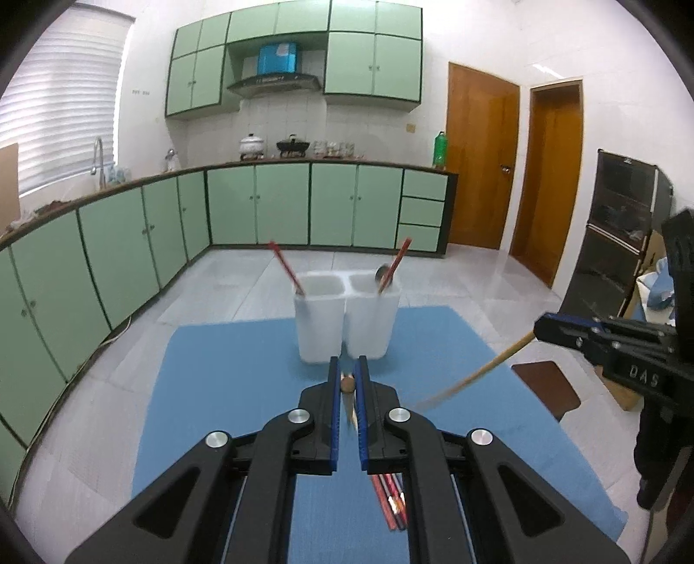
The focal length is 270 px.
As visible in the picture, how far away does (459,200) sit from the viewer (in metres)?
2.46

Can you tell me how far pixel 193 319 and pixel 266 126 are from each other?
76.52 inches

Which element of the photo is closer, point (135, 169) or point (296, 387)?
point (296, 387)

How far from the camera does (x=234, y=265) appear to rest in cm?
190.3

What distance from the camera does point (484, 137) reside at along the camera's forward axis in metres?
2.10

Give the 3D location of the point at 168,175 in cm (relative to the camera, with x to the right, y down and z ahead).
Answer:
(-120.6, -81.6, 137.3)

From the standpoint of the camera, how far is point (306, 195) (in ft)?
6.54

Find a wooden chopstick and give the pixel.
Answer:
(347, 383)

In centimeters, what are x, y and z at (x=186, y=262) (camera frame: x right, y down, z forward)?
(-123.6, -25.5, 178.2)

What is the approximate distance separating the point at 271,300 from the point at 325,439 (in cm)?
150.7

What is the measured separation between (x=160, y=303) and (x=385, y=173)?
185.1 centimetres

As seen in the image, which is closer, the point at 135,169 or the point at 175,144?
the point at 135,169

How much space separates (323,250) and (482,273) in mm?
1374

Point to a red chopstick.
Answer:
(285,266)

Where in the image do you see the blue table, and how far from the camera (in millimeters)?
(226, 390), 333 millimeters

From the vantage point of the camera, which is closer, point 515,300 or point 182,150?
point 515,300

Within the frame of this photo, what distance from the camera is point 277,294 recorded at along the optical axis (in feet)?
5.15

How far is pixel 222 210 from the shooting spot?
2.04 meters

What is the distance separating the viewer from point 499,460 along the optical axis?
5.0 centimetres

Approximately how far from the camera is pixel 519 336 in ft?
4.24
